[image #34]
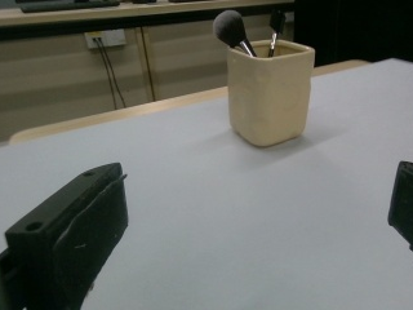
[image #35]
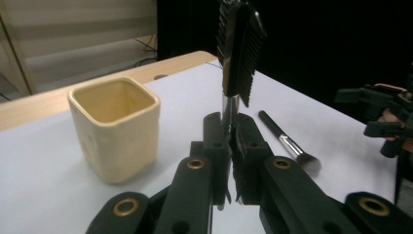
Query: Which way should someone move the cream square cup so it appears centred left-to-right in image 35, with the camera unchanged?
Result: right
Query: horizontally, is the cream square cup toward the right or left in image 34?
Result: right
